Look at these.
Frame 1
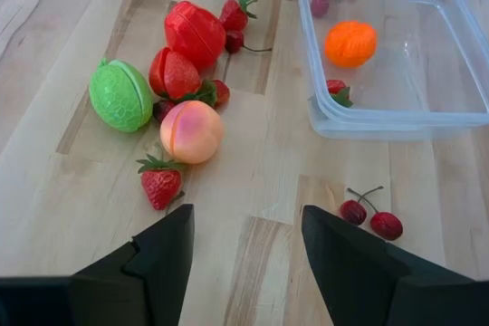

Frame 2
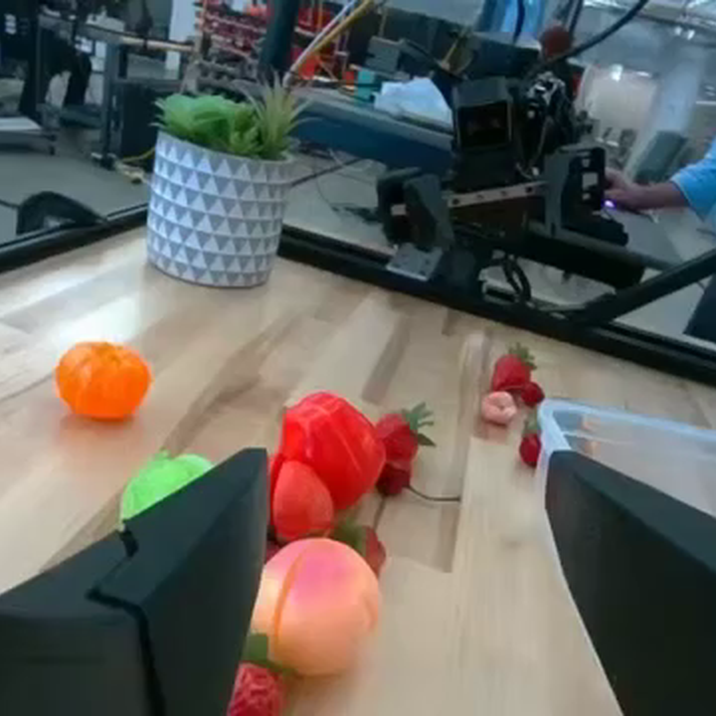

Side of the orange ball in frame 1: right.
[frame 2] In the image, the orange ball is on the left.
